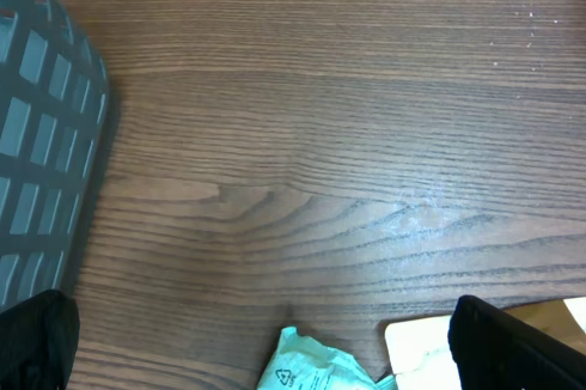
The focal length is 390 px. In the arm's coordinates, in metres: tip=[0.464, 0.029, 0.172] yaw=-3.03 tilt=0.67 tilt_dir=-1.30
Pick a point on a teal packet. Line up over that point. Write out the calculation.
Teal packet: at (309, 366)
Going straight down, the gripper lands at: (289, 276)
Gap right in the image ≈ 0.013 m
Gap up in the image ≈ -0.052 m
Image right, in the arm's axes = (cos(yaw), sin(yaw)) = (cos(-3.03), sin(-3.03)) = (-0.994, -0.111)
Image up, in the arm's axes = (-sin(yaw), cos(yaw)) = (0.111, -0.994)
Move = gap right × image right + gap up × image up = 0.013 × (-0.994, -0.111) + (-0.052) × (0.111, -0.994) = (-0.019, 0.050) m
Target = tip + move = (0.464, 0.029) + (-0.019, 0.050) = (0.445, 0.079) m
Length of the move = √((-0.019)² + 0.050²) = 0.053 m
Lined up before moving (within 0.02 m)? 0.053 ≥ 0.02, so no
